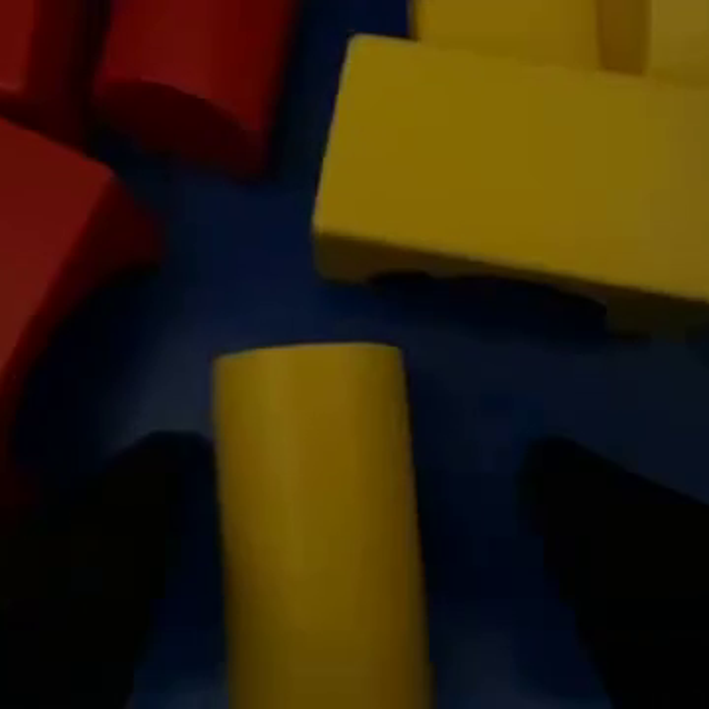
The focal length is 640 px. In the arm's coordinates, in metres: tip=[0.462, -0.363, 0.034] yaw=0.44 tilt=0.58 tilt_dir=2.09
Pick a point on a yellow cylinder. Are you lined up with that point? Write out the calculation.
Yellow cylinder: at (318, 516)
Where the gripper would land: (359, 465)
Error right in the image ≈ -0.006 m
Error up in the image ≈ -0.008 m
Image right, in the arm's axes = (cos(yaw), sin(yaw)) = (cos(0.44), sin(0.44)) = (0.905, 0.426)
Image up, in the arm's axes = (-sin(yaw), cos(yaw)) = (-0.426, 0.905)
Move = error right * image right + error up * image up = -0.006 * (0.905, 0.426) + (-0.008) * (-0.426, 0.905) = (-0.002, -0.010) m
Goal = tip + move = (0.462, -0.363) + (-0.002, -0.010) = (0.460, -0.373) m
Distance to move = sqrt((-0.002)^2 + (-0.010)^2) = 0.010 m
Lined up (within 0.02 m)? 0.010 < 0.02, so yes
